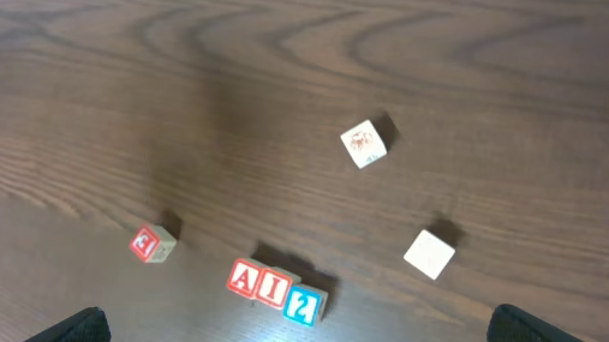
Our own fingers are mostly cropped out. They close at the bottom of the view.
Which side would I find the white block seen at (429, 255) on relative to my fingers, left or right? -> Right, that's it.
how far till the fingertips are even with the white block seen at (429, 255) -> 199 millimeters more.
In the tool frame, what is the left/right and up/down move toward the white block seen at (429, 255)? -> Go 111 millimeters right and 107 millimeters down.
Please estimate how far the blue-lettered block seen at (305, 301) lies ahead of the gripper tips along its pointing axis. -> Estimated 203 millimeters.
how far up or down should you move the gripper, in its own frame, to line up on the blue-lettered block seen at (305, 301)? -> Shift 159 millimeters down.
